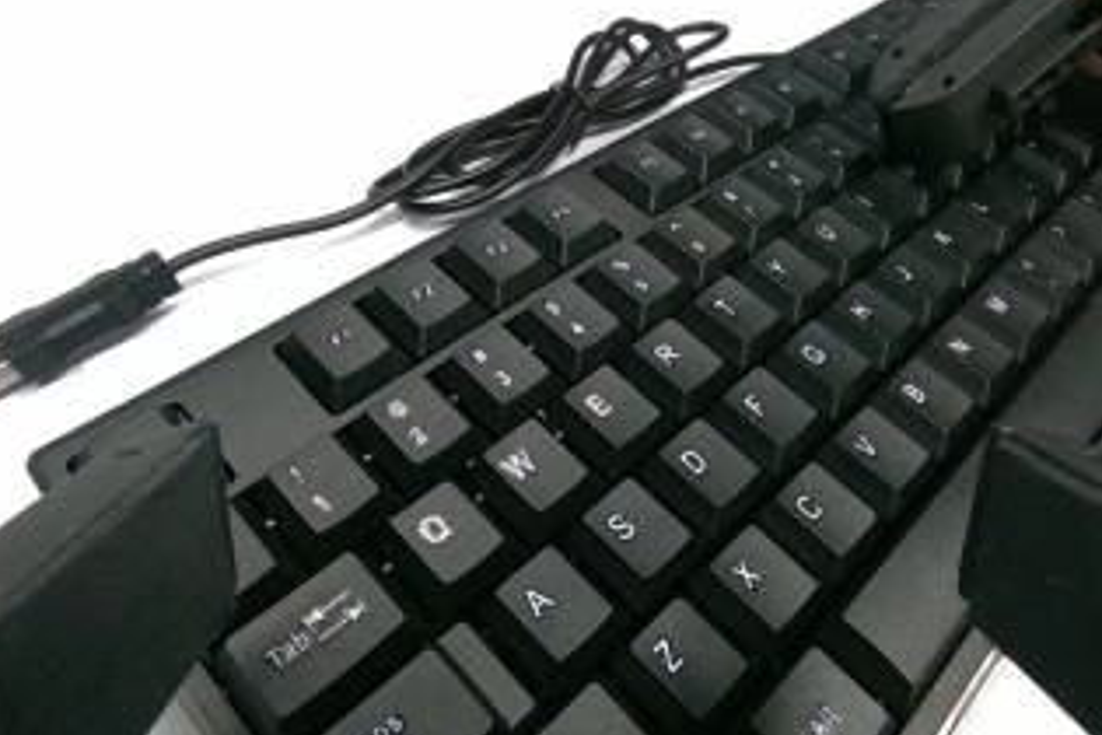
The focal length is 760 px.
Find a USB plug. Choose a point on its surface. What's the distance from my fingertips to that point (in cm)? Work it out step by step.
Where the fingertips would meet: at (593, 448), depth ~ 11.4 cm
USB plug: at (50, 330), depth ~ 14.7 cm
Ahead = object depth - fingertip depth = 14.7 - 11.4 = 3.3 cm
Right of the fingertips ~ -10.3 cm
Down from the fingertips ~ -2.1 cm
Total distance = sqrt(ahead**2 + right**2 + down**2) = sqrt(3.3**2 + (-10.3)**2 + (-2.1)**2) = 11.0 cm
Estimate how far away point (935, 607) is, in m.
0.123
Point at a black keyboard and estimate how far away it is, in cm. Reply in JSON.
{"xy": [603, 439], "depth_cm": 13.3}
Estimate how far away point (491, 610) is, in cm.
11.5
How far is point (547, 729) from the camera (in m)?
0.105
